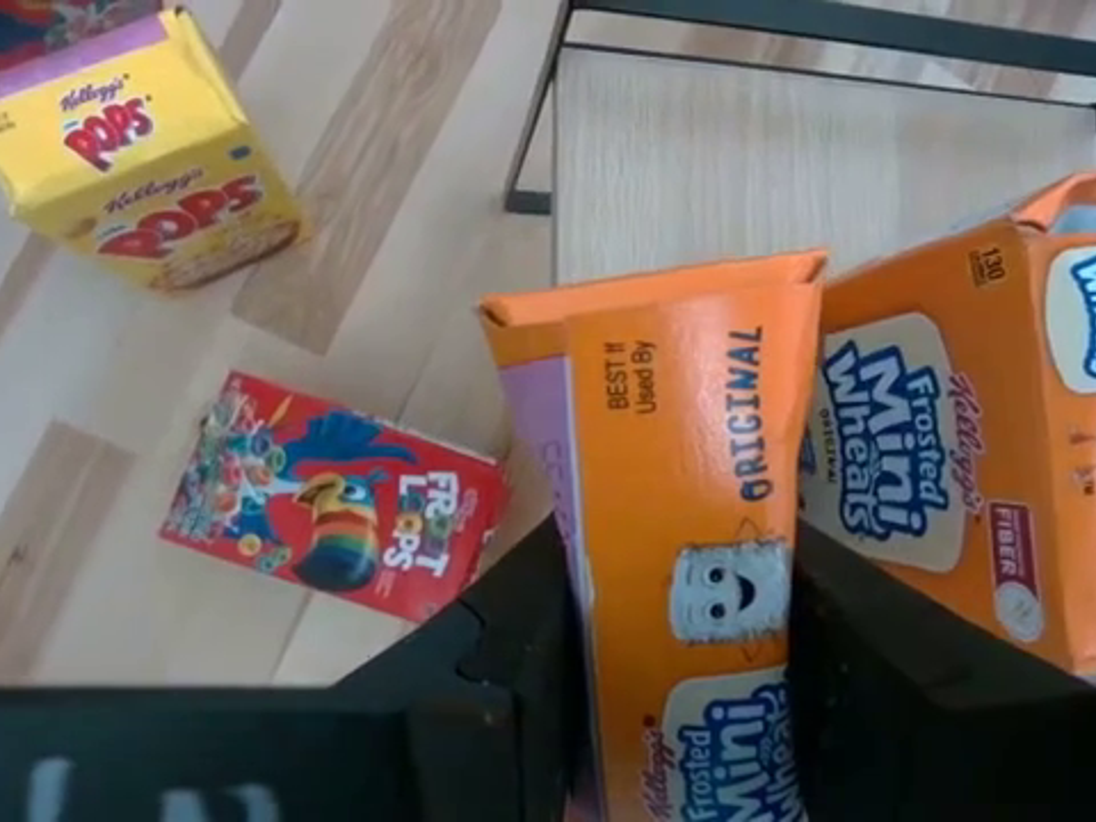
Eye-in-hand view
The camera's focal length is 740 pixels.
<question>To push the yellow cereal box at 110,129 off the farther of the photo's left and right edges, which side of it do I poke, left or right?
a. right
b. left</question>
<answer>b. left</answer>
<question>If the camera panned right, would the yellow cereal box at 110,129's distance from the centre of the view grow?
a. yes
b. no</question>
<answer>a. yes</answer>
